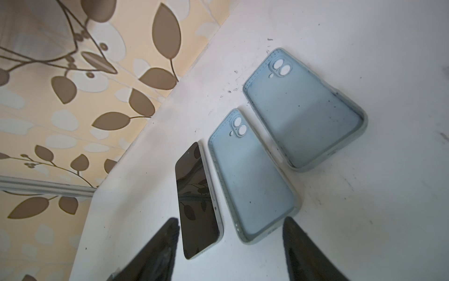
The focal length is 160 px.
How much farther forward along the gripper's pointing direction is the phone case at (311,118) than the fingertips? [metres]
0.087m
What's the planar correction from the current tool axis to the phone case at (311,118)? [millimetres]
right 83mm, up 32mm
